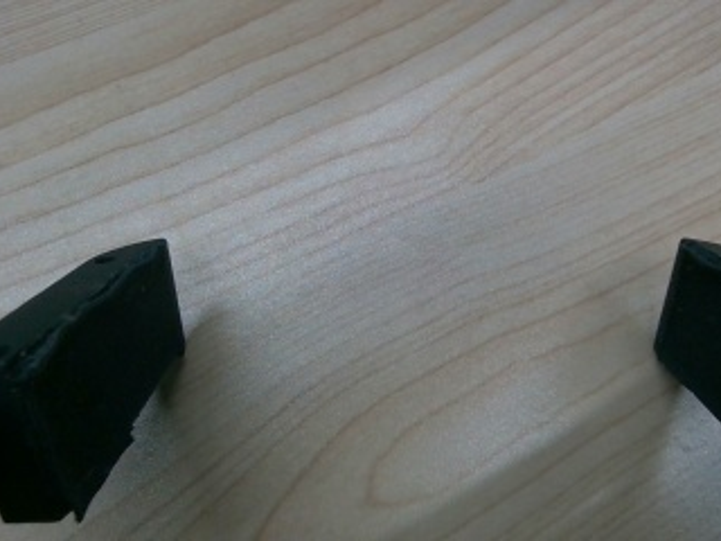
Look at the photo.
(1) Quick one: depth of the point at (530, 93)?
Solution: 11.9 centimetres.
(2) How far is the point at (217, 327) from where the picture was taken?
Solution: Roughly 10.1 centimetres.
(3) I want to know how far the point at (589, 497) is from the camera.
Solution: I'd estimate 8.7 centimetres.
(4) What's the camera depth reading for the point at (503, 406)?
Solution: The point at (503, 406) sits about 9.3 centimetres away.
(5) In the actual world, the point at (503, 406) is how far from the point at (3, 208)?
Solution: I'd say 11.6 centimetres.
